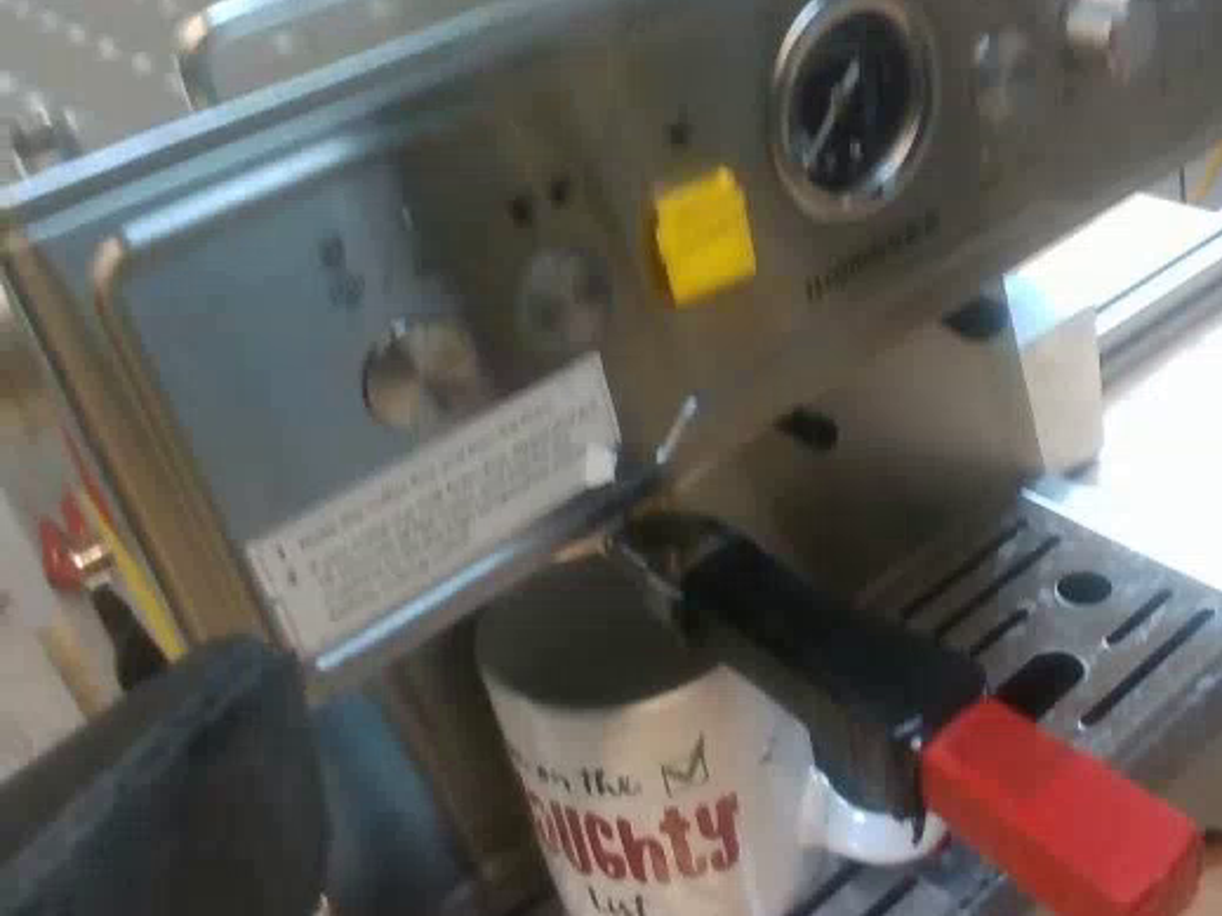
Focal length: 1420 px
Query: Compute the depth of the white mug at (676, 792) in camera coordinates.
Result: 35.4 cm
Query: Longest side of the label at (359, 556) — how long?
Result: 6.8 cm
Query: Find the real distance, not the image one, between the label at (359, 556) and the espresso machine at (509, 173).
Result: 6.9 cm
